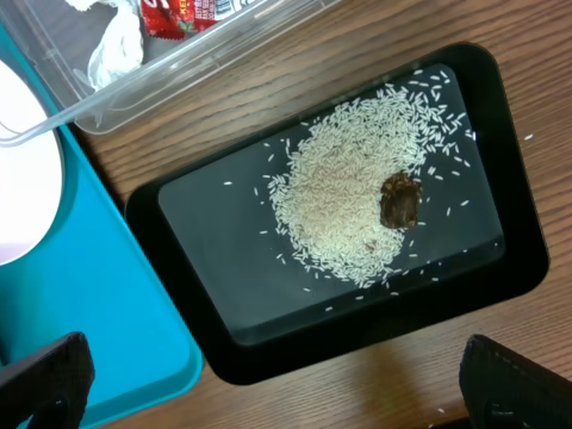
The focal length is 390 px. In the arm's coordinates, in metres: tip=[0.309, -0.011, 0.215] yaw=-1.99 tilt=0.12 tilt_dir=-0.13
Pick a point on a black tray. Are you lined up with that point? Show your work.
Black tray: at (266, 329)
Going straight down, the gripper lands at: (286, 171)
Error right in the image ≈ -0.016 m
Error up in the image ≈ -0.146 m
Image right, in the arm's axes = (cos(yaw), sin(yaw)) = (cos(-1.99), sin(-1.99)) = (-0.407, -0.913)
Image up, in the arm's axes = (-sin(yaw), cos(yaw)) = (0.913, -0.407)
Move = error right × image right + error up × image up = -0.016 × (-0.407, -0.913) + (-0.146) × (0.913, -0.407) = (-0.127, 0.074) m
Target = tip + move = (0.309, -0.011) + (-0.127, 0.074) = (0.182, 0.063) m
Length of the move = √((-0.127)² + 0.074²) = 0.147 m
Lined up (within 0.02 m)? 0.147 ≥ 0.02, so no
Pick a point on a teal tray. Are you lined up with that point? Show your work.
Teal tray: at (82, 286)
Going straight down, the gripper lands at: (286, 171)
Error right in the image ≈ -0.182 m
Error up in the image ≈ -0.108 m
Image right, in the arm's axes = (cos(yaw), sin(yaw)) = (cos(-1.99), sin(-1.99)) = (-0.407, -0.913)
Image up, in the arm's axes = (-sin(yaw), cos(yaw)) = (0.913, -0.407)
Move = error right × image right + error up × image up = -0.182 × (-0.407, -0.913) + (-0.108) × (0.913, -0.407) = (-0.025, 0.210) m
Target = tip + move = (0.309, -0.011) + (-0.025, 0.210) = (0.284, 0.199) m
Length of the move = √((-0.025)² + 0.210²) = 0.211 m
Lined up (within 0.02 m)? 0.211 ≥ 0.02, so no
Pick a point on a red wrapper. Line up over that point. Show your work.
Red wrapper: at (175, 18)
Going straight down, the gripper lands at: (286, 171)
Error right in the image ≈ -0.071 m
Error up in the image ≈ 0.104 m
Image right, in the arm's axes = (cos(yaw), sin(yaw)) = (cos(-1.99), sin(-1.99)) = (-0.407, -0.913)
Image up, in the arm's axes = (-sin(yaw), cos(yaw)) = (0.913, -0.407)
Move = error right × image right + error up × image up = -0.071 × (-0.407, -0.913) + 0.104 × (0.913, -0.407) = (0.124, 0.022) m
Target = tip + move = (0.309, -0.011) + (0.124, 0.022) = (0.433, 0.011) m
Length of the move = √(0.124² + 0.022²) = 0.126 m
Lined up to begin with (within 0.02 m)? 0.126 ≥ 0.02, so no
